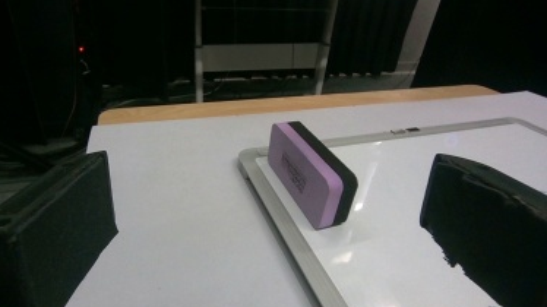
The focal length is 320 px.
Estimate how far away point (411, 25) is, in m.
2.492
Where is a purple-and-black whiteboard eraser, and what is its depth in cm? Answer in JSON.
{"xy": [319, 182], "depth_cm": 25.2}
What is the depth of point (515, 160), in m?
0.382
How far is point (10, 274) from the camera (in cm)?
5.7
